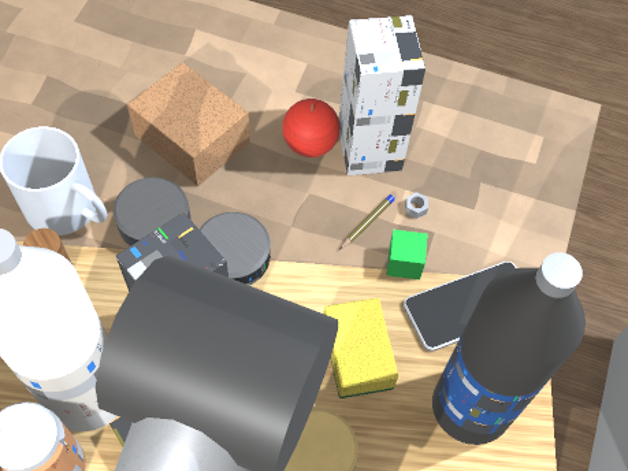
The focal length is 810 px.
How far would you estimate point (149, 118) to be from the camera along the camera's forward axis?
968mm

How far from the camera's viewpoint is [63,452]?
73.5 centimetres

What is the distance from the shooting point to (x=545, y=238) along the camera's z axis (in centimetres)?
97.6

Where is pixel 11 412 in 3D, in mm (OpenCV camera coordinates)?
(-271, 159, 725)

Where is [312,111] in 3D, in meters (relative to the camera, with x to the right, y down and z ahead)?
(-0.001, -0.145, 0.975)

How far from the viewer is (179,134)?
0.958 meters

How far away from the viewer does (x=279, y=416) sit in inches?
10.25

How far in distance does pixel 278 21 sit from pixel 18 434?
2.171 feet

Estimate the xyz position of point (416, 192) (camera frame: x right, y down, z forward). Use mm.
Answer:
(124, -51, 986)

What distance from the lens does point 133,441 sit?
27.9 centimetres

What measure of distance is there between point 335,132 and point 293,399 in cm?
74.7

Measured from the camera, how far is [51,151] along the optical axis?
94.9 centimetres

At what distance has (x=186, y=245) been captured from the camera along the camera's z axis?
2.382 ft

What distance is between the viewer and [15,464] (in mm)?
701
